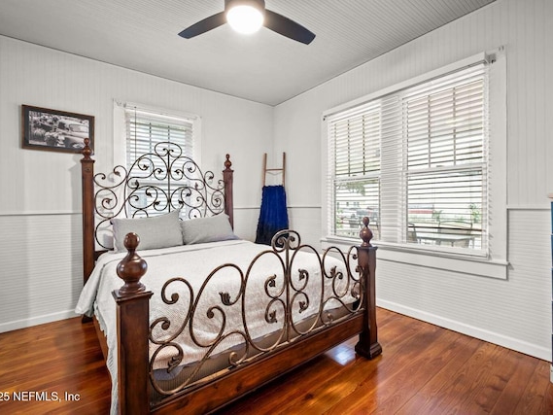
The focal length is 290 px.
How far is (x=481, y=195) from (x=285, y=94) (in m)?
2.75

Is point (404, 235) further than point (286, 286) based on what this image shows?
Yes

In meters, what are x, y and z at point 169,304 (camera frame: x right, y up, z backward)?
(-0.46, -0.42, -1.29)

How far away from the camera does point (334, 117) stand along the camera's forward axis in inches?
139

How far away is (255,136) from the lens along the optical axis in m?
4.33

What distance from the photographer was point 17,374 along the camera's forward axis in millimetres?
1945

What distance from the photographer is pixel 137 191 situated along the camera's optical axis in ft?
11.0

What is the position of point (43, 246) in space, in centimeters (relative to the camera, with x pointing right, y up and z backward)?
(-220, -37, -285)

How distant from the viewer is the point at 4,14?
2386mm

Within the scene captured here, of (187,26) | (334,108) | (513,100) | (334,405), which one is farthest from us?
(334,108)

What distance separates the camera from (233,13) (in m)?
1.83

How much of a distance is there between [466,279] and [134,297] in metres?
2.48

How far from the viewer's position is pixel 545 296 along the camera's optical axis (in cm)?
200

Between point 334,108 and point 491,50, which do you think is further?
point 334,108

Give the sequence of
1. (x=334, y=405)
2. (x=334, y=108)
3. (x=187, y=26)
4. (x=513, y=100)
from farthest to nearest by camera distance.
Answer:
(x=334, y=108) → (x=187, y=26) → (x=513, y=100) → (x=334, y=405)

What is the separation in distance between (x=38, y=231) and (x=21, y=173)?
55cm

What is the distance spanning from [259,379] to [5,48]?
347cm

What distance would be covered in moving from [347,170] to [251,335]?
238cm

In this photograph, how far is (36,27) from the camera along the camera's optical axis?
2562mm

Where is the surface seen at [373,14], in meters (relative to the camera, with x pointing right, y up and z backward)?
(0.79, 1.56, -2.36)

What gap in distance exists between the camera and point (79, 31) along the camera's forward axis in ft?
8.57

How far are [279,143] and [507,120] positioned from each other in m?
2.85

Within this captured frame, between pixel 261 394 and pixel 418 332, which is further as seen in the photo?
pixel 418 332
